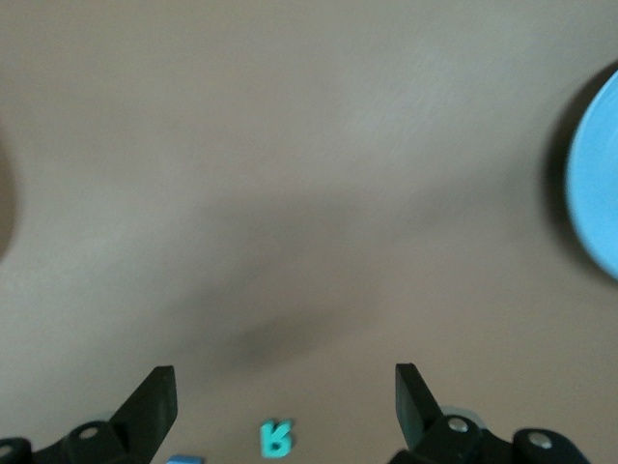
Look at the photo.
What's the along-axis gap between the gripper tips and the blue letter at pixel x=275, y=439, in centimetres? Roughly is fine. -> 16cm
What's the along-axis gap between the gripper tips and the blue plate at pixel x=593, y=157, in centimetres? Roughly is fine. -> 13cm
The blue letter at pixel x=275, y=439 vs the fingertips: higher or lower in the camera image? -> lower
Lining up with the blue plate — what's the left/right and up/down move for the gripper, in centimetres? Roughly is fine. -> right: 23cm / up: 10cm
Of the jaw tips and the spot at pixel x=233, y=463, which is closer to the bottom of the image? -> the spot at pixel x=233, y=463
